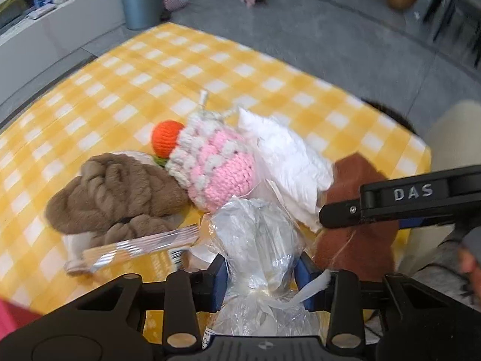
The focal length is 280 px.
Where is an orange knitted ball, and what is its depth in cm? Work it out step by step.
Position in the image: (166, 138)
Endpoints: (155, 155), (172, 120)
Span in pixels = √((172 - 155)² + (155 - 120)²) = 39 px
Real span ≈ 4.0 cm
Distance = focal length × real span / span in pixels = 280 × 4.0 / 39 = 28.7 cm
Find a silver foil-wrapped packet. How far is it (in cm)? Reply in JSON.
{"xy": [132, 249], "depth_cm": 16.0}
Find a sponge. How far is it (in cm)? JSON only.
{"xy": [358, 238], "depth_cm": 18.2}
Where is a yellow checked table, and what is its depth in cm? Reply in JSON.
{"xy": [189, 65], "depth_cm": 40.9}
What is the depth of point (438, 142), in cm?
51.6
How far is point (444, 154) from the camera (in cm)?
46.6
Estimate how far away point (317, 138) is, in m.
0.344
